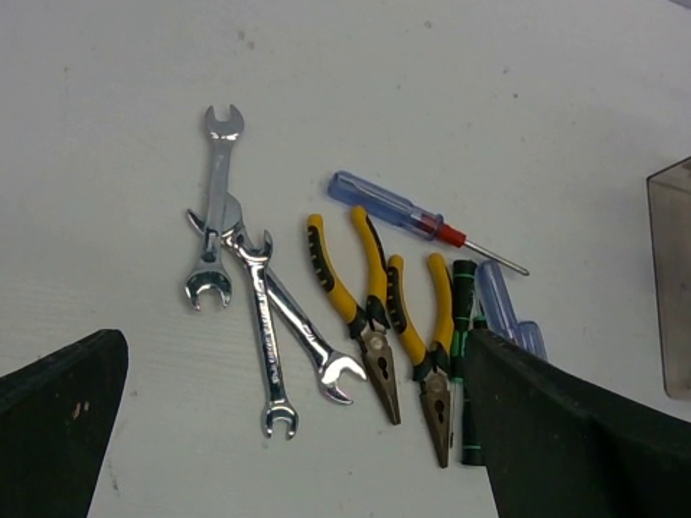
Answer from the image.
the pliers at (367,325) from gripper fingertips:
10 in
